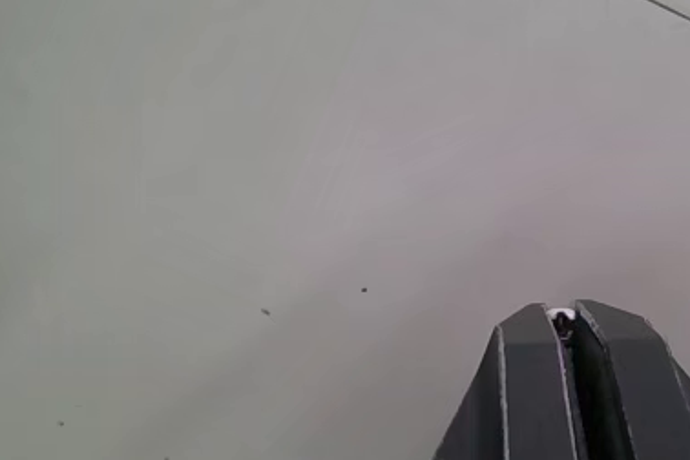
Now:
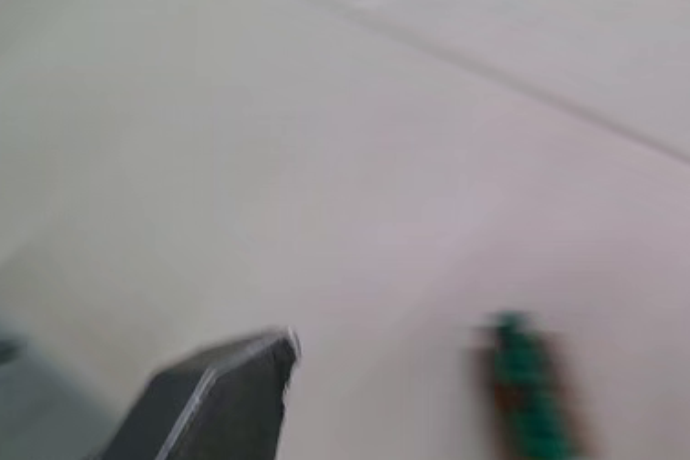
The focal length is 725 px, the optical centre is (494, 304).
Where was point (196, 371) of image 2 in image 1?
on the gripper
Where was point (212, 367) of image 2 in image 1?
on the gripper
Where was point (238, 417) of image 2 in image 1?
on the gripper
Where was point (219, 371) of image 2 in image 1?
on the gripper
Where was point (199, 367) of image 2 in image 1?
on the gripper
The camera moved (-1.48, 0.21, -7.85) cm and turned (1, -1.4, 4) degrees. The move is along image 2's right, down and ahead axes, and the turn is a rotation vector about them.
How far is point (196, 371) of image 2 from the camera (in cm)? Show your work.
In image 1: it moves with the camera, so can't triangulate
Estimated depth ≈ 7.4 cm
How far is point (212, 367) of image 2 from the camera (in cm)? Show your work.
In image 1: it moves with the camera, so can't triangulate
Estimated depth ≈ 7.5 cm
